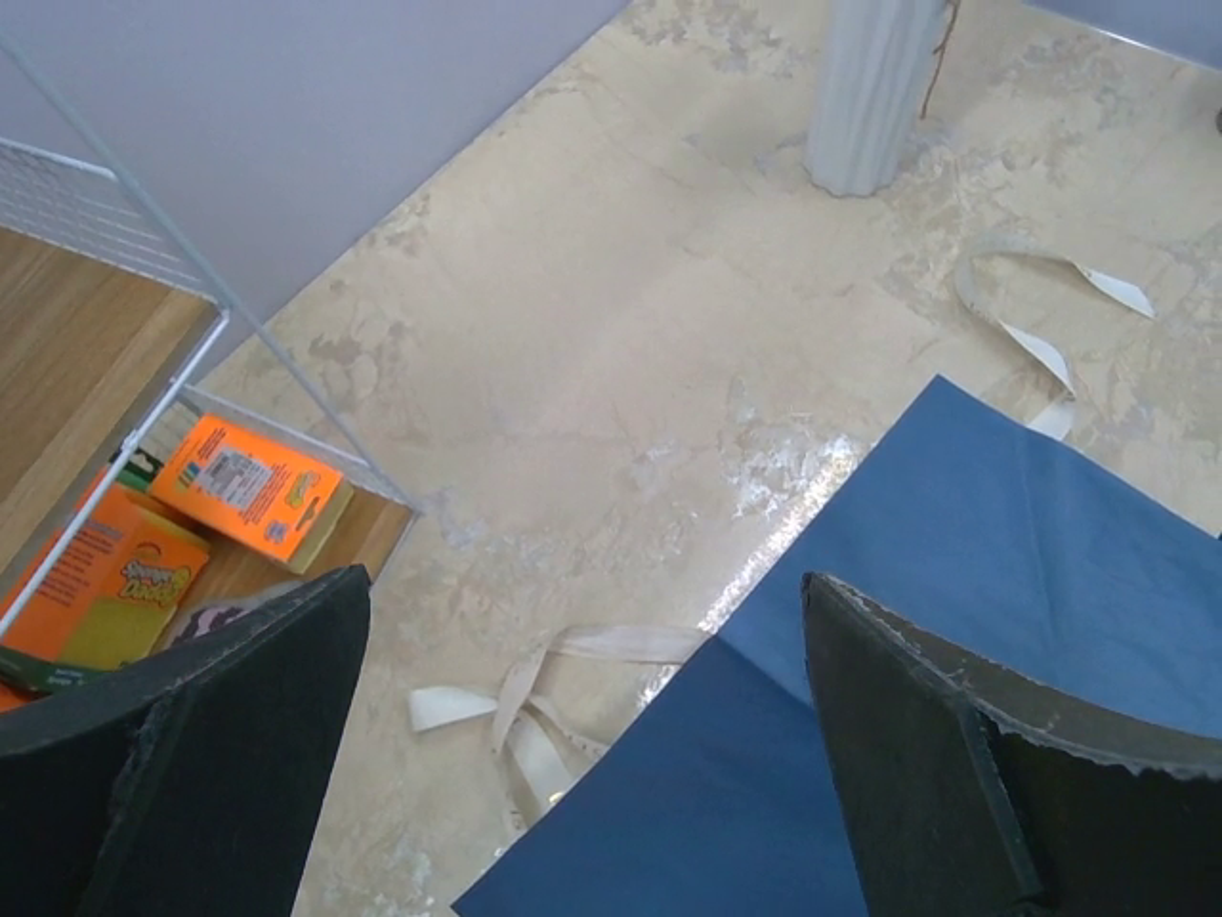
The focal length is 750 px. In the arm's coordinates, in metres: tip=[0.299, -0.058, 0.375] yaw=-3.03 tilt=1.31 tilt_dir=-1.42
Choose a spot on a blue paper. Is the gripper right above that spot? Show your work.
Blue paper: pixel (978, 526)
Where the gripper would land: (664, 736)
Offset right in the image ≈ 0.215 m
Offset up in the image ≈ 0.149 m
Image right, in the arm's axes = (cos(yaw), sin(yaw)) = (cos(-3.03), sin(-3.03)) = (-0.994, -0.111)
Image up, in the arm's axes = (-sin(yaw), cos(yaw)) = (0.111, -0.994)
Move = offset right * image right + offset up * image up = 0.215 * (-0.994, -0.111) + 0.149 * (0.111, -0.994) = (-0.197, -0.172) m
New position = tip + move = (0.299, -0.058) + (-0.197, -0.172) = (0.102, -0.230) m
Distance to move = sqrt((-0.197)^2 + (-0.172)^2) = 0.262 m
Lined up (within 0.02 m)? 0.262 >= 0.02, so no
